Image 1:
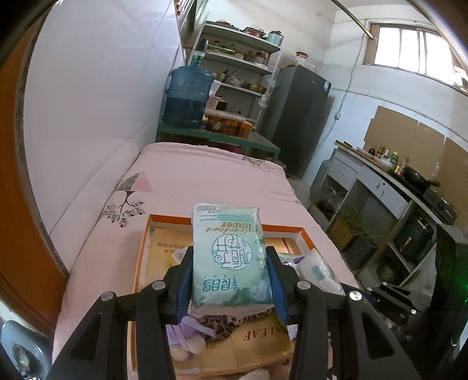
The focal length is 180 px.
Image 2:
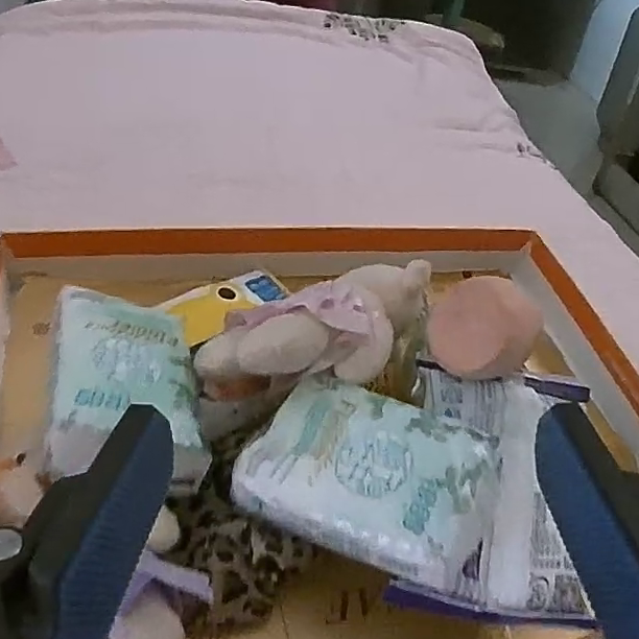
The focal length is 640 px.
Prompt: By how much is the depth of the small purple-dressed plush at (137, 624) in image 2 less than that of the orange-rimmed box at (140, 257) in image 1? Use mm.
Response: 44mm

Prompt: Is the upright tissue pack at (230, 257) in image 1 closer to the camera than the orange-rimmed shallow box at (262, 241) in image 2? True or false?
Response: true

